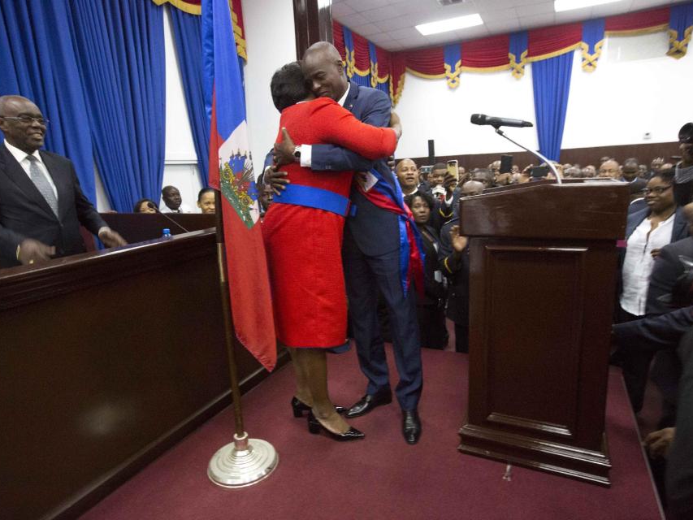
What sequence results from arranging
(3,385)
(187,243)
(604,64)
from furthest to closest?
(604,64), (187,243), (3,385)

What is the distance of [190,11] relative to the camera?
4.04 metres

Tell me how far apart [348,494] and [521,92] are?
8.66m

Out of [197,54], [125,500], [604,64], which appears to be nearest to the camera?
[125,500]

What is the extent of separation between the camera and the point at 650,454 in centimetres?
131

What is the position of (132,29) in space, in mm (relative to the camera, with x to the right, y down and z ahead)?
(-1831, -1966, 3602)

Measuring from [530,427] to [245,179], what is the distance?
1.18 meters

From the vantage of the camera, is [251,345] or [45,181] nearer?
[251,345]

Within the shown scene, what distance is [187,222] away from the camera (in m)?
2.72

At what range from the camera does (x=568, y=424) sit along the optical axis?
1.22m

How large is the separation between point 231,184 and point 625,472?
1.50 m

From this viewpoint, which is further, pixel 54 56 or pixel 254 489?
pixel 54 56

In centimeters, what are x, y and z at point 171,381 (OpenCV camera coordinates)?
(-66, 46, 158)

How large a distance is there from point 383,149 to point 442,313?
1.38 m

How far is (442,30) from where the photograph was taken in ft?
24.8

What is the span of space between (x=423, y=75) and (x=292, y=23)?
613cm

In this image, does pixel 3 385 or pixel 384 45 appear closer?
pixel 3 385

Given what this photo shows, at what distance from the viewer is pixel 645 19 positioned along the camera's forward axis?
7.11 m

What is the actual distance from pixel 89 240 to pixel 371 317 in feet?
8.60

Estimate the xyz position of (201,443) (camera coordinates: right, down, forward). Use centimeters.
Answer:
(-54, 68, 157)

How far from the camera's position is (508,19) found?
7.22 metres

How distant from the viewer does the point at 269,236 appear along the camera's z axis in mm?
1421

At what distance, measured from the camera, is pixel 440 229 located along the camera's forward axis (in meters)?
2.54
